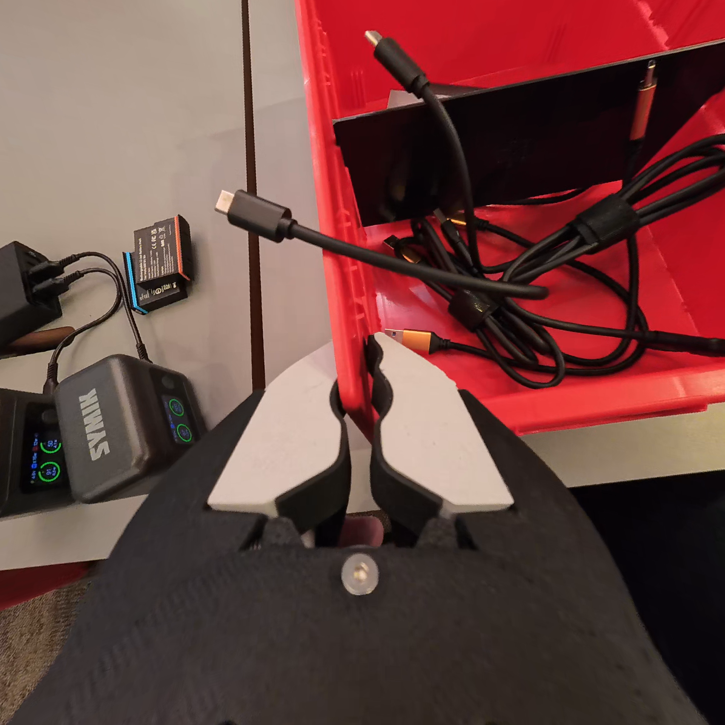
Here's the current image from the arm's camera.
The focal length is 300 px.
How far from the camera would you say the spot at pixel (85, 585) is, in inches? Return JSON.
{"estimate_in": 33}

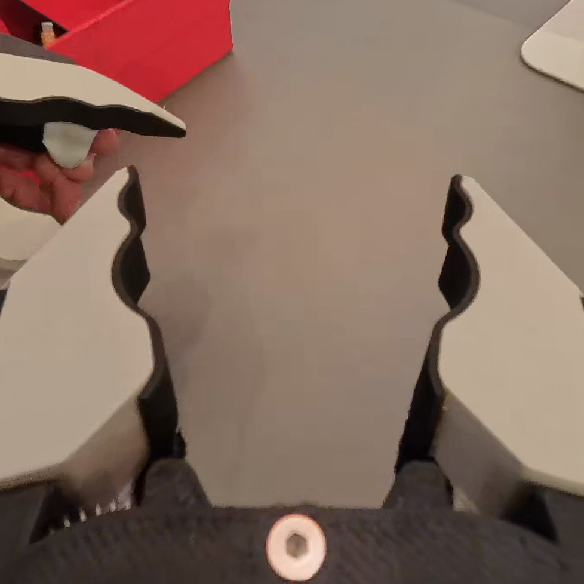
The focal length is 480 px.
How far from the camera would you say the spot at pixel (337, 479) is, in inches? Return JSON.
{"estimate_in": 11}

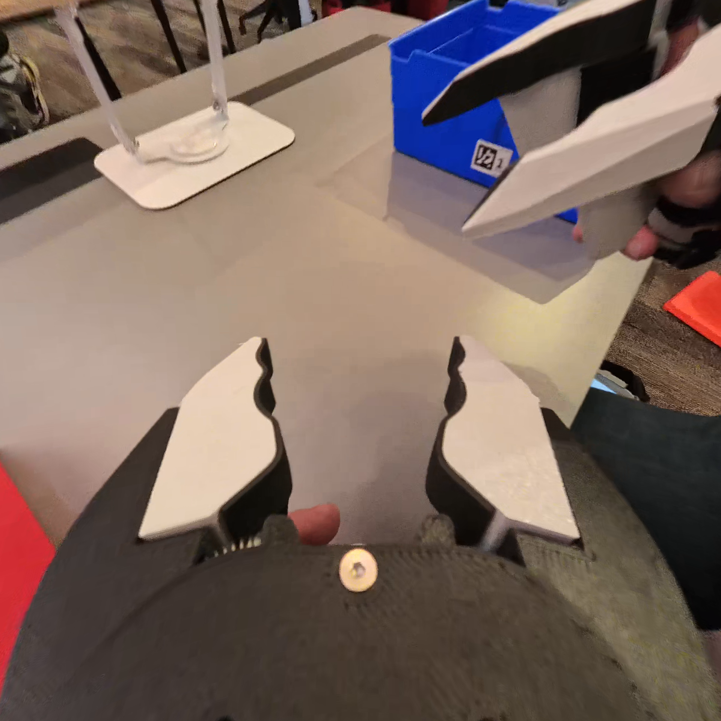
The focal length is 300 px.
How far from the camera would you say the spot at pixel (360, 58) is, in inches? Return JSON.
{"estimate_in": 22}

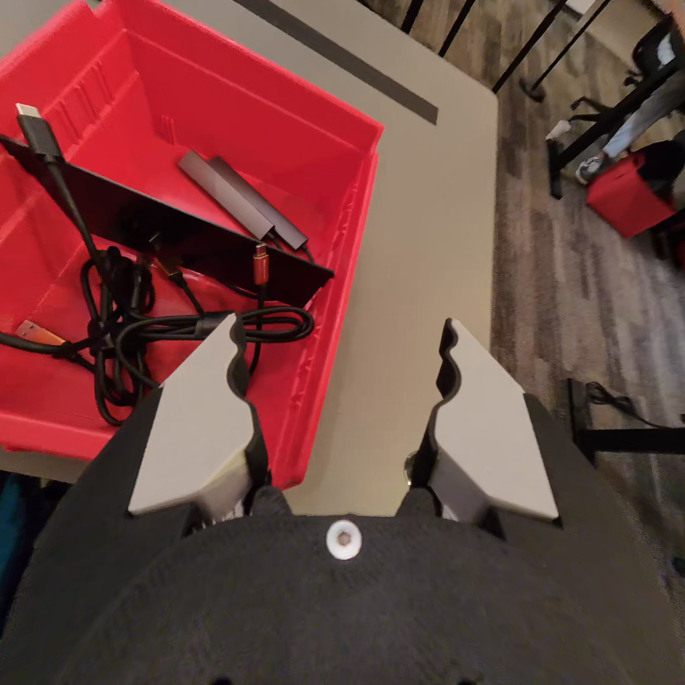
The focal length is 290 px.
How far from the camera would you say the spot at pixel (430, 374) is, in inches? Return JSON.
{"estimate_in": 12}

